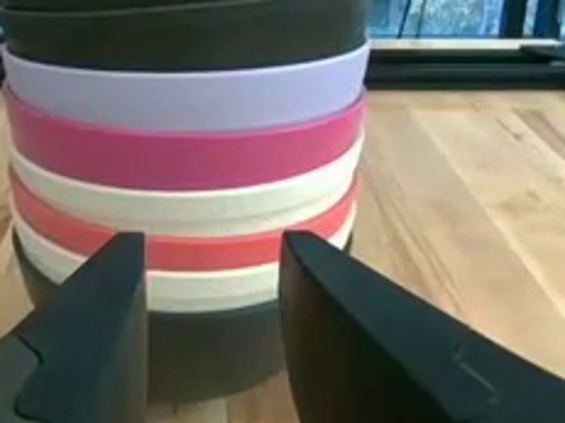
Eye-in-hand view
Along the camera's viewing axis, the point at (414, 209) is 21.6 inches out.
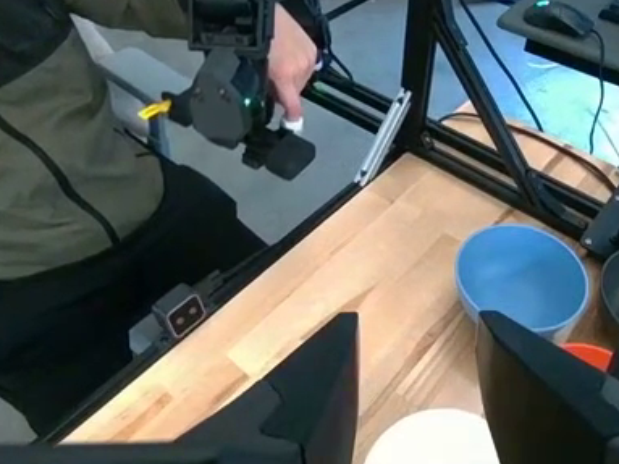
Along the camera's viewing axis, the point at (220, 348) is 24.1 inches out.
